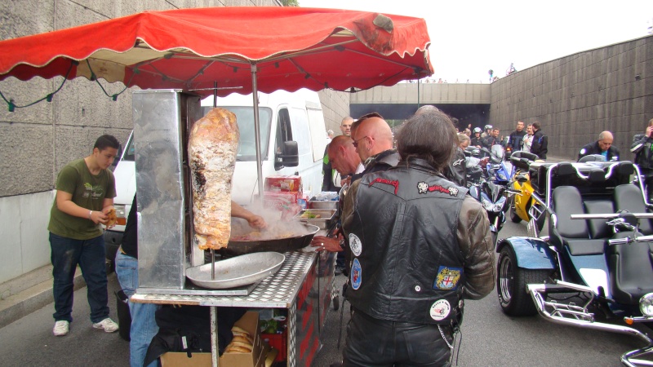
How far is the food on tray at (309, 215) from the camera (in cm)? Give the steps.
Edges: (300, 215), (321, 215)
Physical size ≈ 21.0 cm
Apparent size = 321 - 300 = 21 px
Focal length ≈ 440 px
Depth = focal length · physical size / apparent size = 440 · 21.0 / 21 = 440.0 cm
